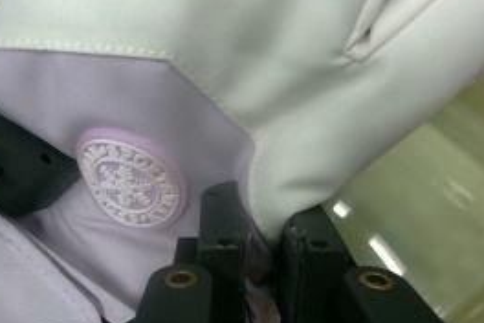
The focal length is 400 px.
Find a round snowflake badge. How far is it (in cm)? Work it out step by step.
Position in the image: (131, 178)
Edge pixels: (84, 133), (171, 220)
Span in pixels = √((171 − 84)² + (220 − 133)²) = 123 px
Real span ≈ 2.6 cm
Depth = focal length × real span ÷ span in pixels = 400 × 2.6 ÷ 123 = 8.5 cm
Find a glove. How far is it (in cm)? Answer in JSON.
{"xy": [259, 191], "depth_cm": 8.6}
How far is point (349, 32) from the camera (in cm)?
7.3
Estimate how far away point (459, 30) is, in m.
0.071
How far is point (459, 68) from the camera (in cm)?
7.5
